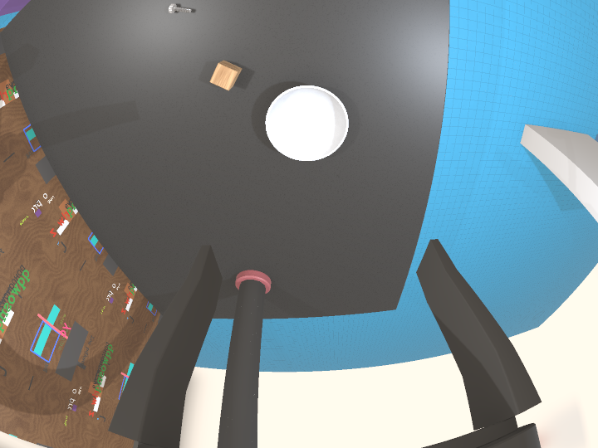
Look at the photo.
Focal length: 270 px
- For the log: distance between the bowl at (306, 123) and the cube at (225, 75)? Reply in plain English.
- A straight line from the bowl at (306, 123) to the cube at (225, 75) would be 141 mm long.
- For the log: distance between the point at (575, 125) and the bolt at (179, 9)? Reply in plain English.
- A straight line from the point at (575, 125) to the bolt at (179, 9) would be 2370 mm long.
- For the log: distance between the point at (105, 342) and the point at (202, 20)? Reply in plain English.
- A straight line from the point at (105, 342) to the point at (202, 20) would be 766 mm long.
- For the log: distance between the point at (296, 46) and the point at (286, 233)? Reply in plain English.
- A straight line from the point at (296, 46) to the point at (286, 233) would be 356 mm long.
- For the log: distance between the point at (213, 55) and the point at (42, 93)? Reply in plain English.
- A straight line from the point at (213, 55) to the point at (42, 93) would be 382 mm long.
